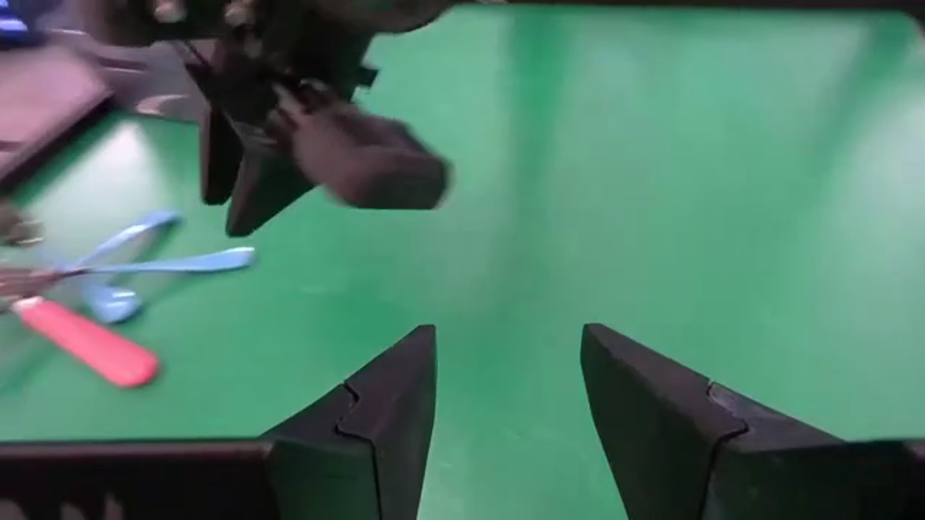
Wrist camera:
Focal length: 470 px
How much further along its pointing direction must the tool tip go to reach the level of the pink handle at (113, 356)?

Around 0.130 m forward.

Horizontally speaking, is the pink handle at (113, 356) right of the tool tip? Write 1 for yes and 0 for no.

0

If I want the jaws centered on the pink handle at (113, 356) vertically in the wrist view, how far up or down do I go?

Should be 0.082 m down.

